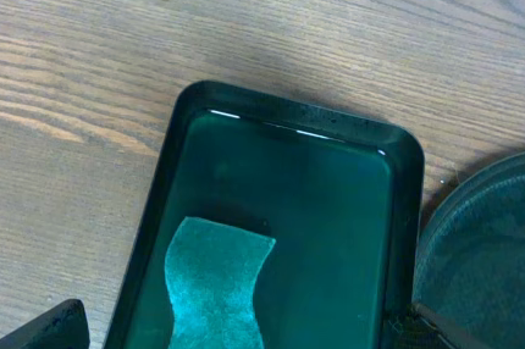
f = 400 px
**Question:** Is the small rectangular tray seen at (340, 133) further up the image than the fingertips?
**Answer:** Yes.

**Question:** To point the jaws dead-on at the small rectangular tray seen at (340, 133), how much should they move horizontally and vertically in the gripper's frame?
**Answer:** You'd move 7.8 cm to the right and 3.5 cm down.

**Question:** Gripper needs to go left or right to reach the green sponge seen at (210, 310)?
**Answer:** The answer is left.

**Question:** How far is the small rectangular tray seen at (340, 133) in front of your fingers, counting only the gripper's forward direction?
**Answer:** Still 23.8 cm.

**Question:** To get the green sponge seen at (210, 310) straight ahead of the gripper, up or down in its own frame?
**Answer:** To aim directly at the green sponge seen at (210, 310), the end effector must shift, in its own frame, down.

